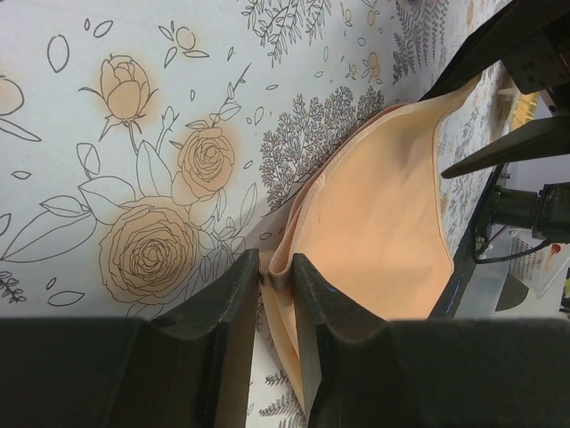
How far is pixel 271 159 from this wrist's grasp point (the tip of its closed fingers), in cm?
4.8

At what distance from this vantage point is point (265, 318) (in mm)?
184

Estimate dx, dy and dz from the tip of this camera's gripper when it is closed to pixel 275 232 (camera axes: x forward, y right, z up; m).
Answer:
(0.028, 0.000, 0.010)

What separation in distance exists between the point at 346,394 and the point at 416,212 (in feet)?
0.946

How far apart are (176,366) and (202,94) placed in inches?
4.37

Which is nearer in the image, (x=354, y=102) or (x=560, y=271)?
(x=354, y=102)

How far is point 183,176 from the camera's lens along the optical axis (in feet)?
0.429

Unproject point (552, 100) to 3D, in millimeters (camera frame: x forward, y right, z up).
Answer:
(242, 193, 82)

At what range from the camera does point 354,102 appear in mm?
212

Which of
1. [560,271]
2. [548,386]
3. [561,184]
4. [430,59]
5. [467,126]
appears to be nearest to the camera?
[548,386]

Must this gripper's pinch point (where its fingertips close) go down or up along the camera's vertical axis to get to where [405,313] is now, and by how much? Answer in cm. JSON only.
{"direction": "down", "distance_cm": 7.3}

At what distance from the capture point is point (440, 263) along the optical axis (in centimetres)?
37.7

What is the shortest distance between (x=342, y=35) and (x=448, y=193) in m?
0.276

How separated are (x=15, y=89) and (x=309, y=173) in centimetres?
13.2

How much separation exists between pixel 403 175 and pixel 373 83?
84 millimetres

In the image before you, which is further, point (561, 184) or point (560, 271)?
point (560, 271)

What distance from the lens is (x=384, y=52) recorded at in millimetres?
228

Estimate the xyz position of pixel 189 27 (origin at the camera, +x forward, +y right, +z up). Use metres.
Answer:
(0.121, -0.031, 0.066)

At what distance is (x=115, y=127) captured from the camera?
0.109 meters

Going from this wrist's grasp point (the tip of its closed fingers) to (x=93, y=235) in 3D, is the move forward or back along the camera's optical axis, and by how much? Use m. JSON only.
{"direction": "back", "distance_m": 0.040}

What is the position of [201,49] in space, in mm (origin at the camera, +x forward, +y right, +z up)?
(127, -28, 61)

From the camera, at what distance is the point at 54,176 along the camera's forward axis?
0.324 feet

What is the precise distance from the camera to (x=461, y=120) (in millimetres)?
390

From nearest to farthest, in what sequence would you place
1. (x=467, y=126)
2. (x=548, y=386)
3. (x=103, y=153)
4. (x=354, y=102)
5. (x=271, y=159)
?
(x=548, y=386) → (x=103, y=153) → (x=271, y=159) → (x=354, y=102) → (x=467, y=126)

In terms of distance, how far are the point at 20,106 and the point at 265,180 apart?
0.320 ft

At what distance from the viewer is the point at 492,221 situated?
58.6cm
